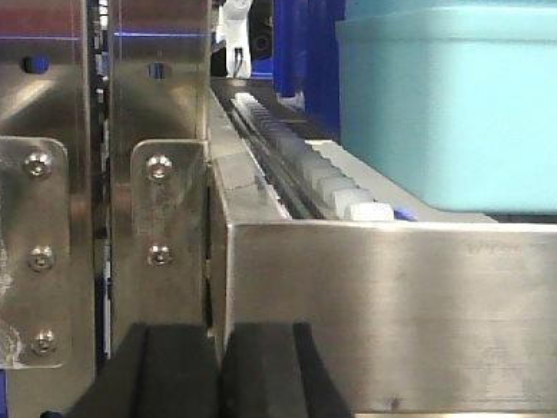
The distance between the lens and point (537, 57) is 35.4 centimeters.
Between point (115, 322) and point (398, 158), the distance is 19.1 centimeters.
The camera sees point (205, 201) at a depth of 37.7 centimeters.
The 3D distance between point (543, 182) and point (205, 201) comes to 17.3 centimeters.
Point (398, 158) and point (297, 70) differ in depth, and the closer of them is point (398, 158).
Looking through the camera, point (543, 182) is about 37.7 centimeters away.
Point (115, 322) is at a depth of 40.2 centimeters.
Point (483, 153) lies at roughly 37.0 centimeters from the camera.
